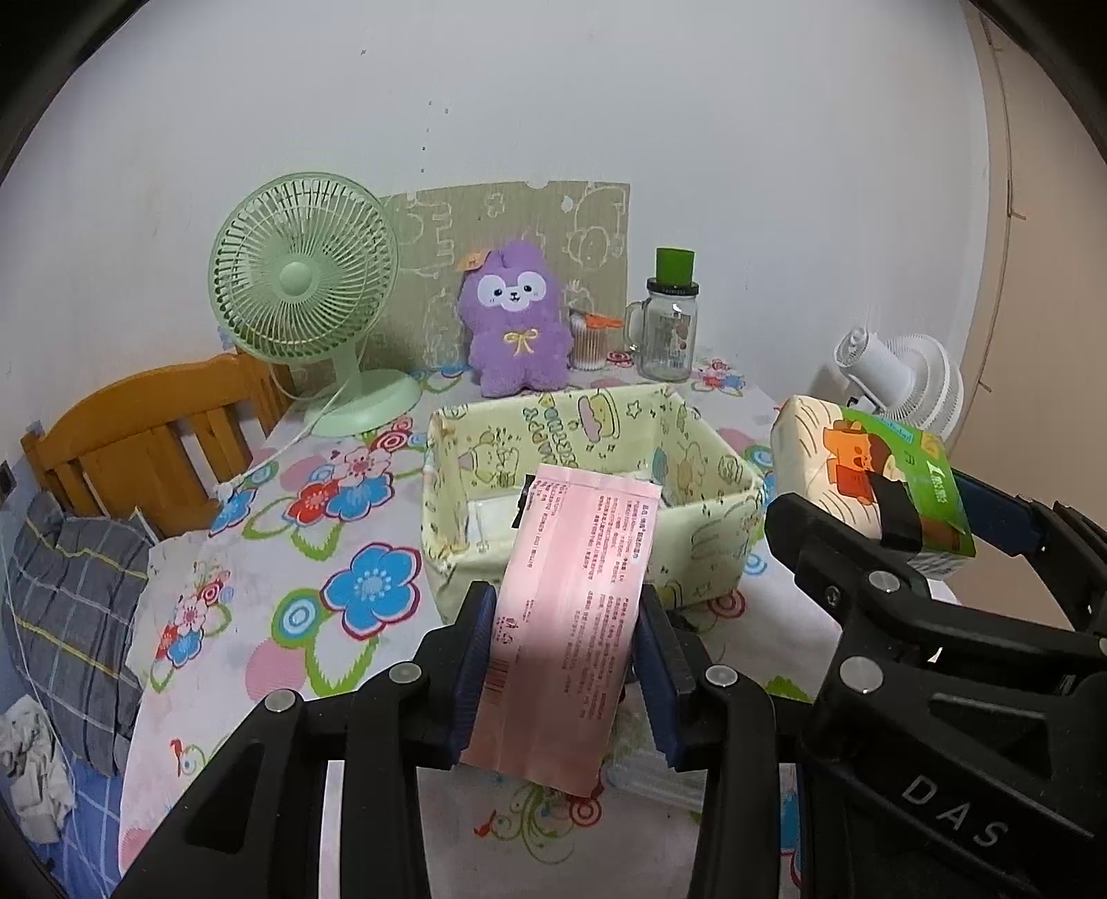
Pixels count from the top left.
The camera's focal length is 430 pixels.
How far is the purple plush from where the picture was taken, in cm?
Answer:
around 51.0cm
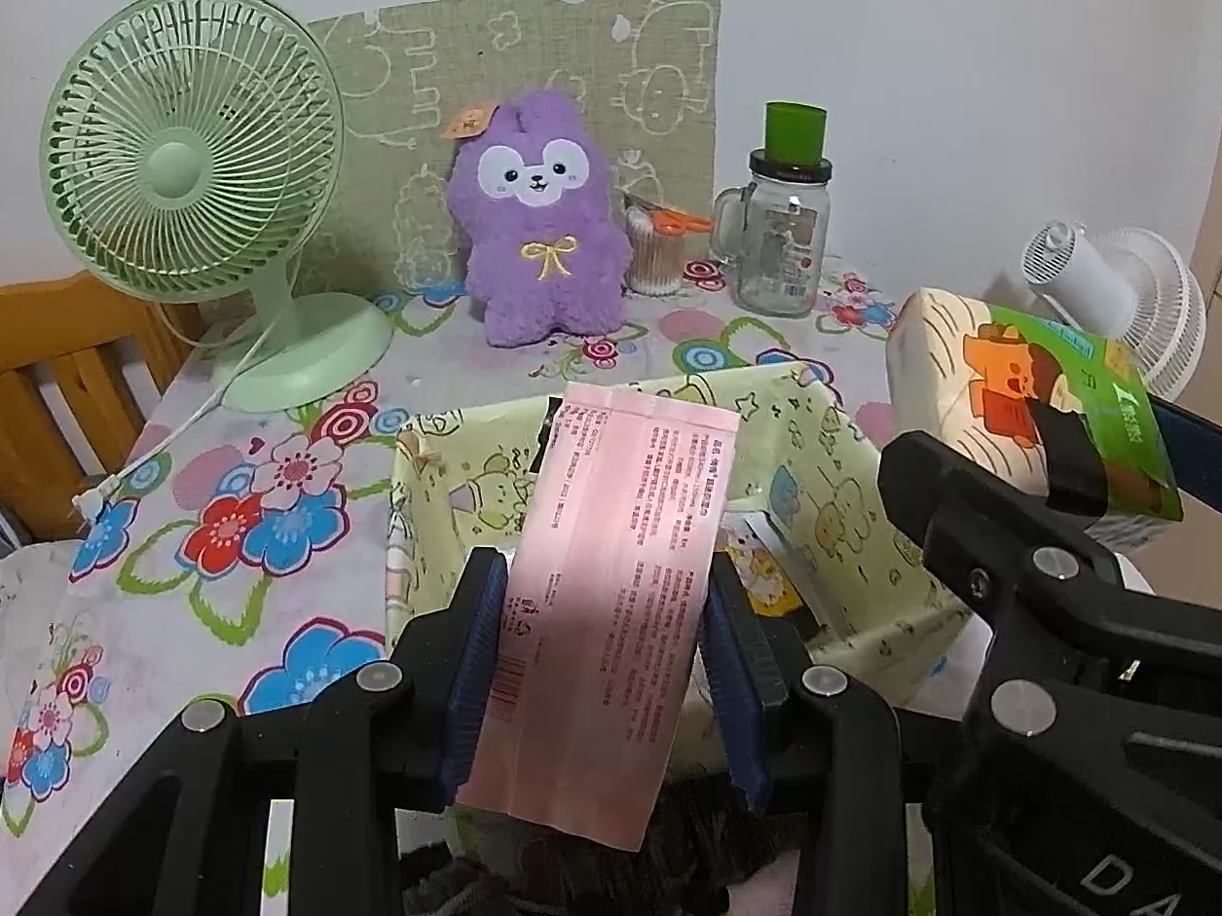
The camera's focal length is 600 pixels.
How far is the pink packet from where the picture was taken, in cm?
Answer:
around 10.9cm
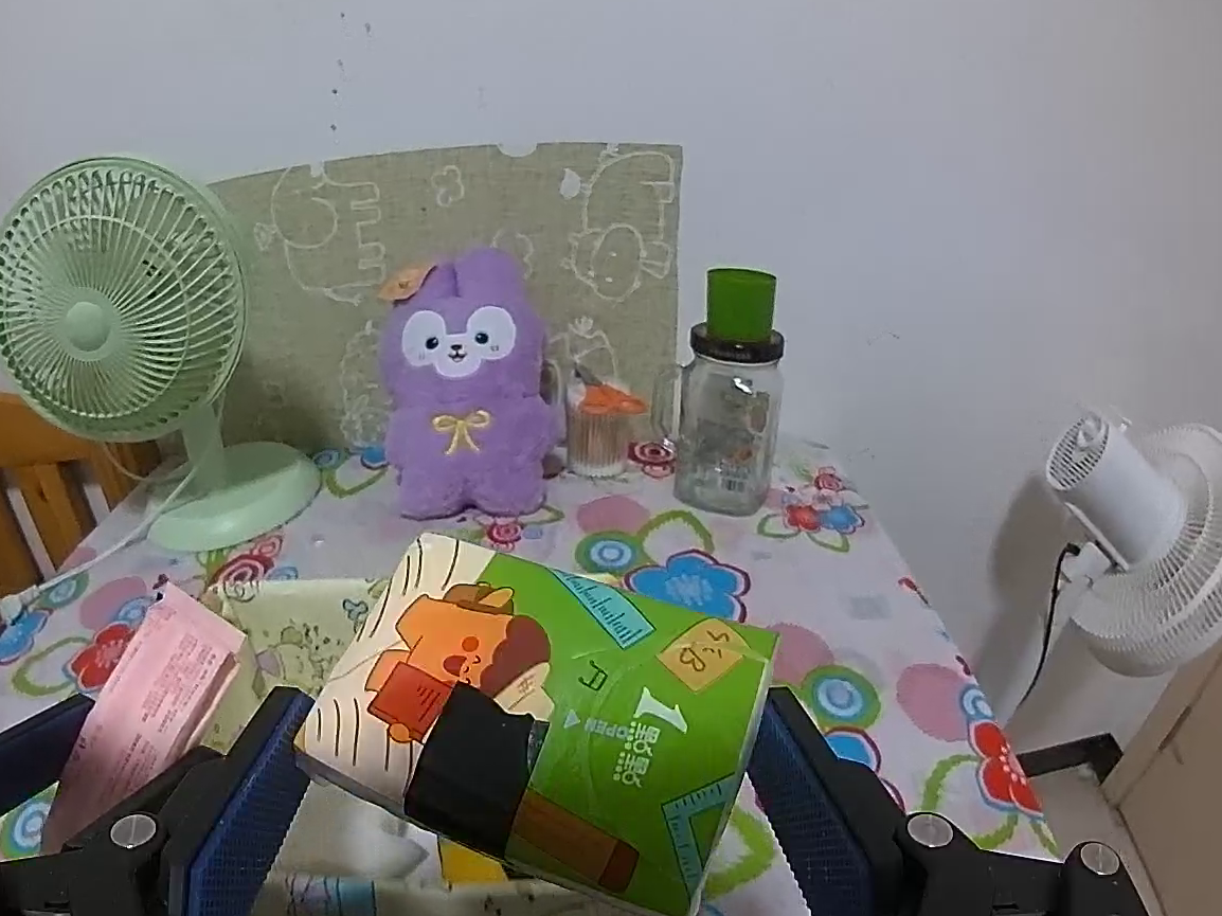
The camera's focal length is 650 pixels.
How far is the purple plush bunny from where the picture was taken, in cm?
Answer:
around 49.0cm
